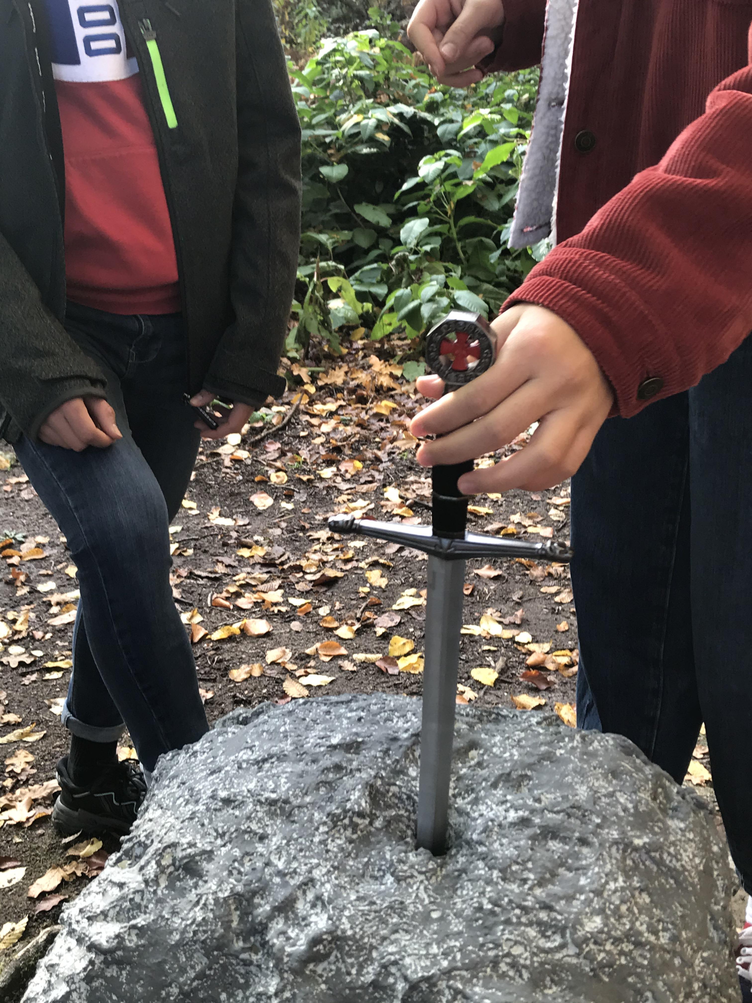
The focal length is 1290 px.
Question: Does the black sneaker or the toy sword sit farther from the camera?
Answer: The black sneaker.

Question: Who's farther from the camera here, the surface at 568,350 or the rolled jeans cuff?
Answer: The rolled jeans cuff.

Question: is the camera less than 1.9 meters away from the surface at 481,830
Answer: Yep.

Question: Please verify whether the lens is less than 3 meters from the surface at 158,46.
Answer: Yep.

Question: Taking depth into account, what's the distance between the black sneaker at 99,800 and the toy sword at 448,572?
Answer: 1.17 meters.

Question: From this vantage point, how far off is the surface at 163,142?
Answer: 1.57 meters.

